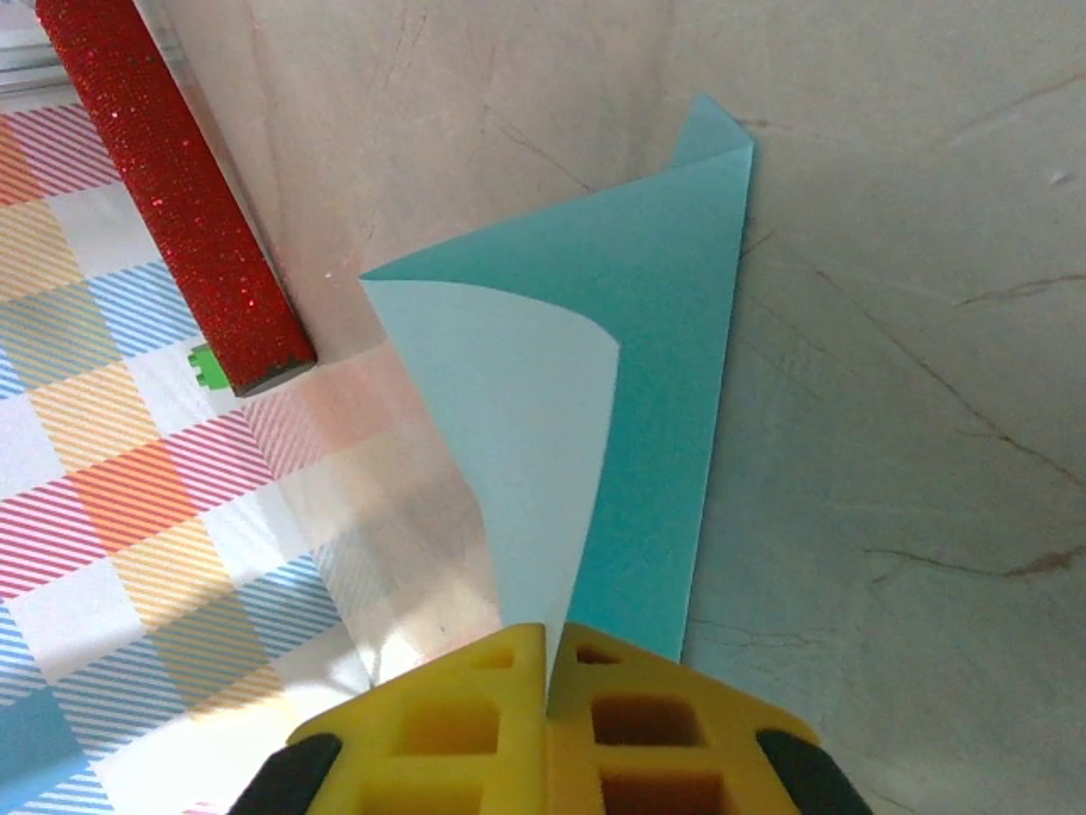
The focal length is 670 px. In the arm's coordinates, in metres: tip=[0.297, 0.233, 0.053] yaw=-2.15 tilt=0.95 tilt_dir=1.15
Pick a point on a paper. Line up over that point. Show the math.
Paper: pixel (638, 258)
Spot straight below the gripper: (747, 531)
Gap right in the picture ≈ -0.019 m
Gap up in the picture ≈ 0.045 m
Picture right, in the arm's axes = (cos(yaw), sin(yaw)) = (cos(-2.15), sin(-2.15)) = (-0.547, -0.837)
Picture up, in the arm's axes = (-sin(yaw), cos(yaw)) = (0.837, -0.547)
Move = gap right * picture right + gap up * picture up = -0.019 * (-0.547, -0.837) + 0.045 * (0.837, -0.547) = (0.048, -0.009) m
New position = tip + move = (0.297, 0.233) + (0.048, -0.009) = (0.345, 0.224) m
Length of the move = sqrt(0.048^2 + (-0.009)^2) = 0.049 m
Lined up to begin with (within 0.02 m)? 0.049 >= 0.02, so no
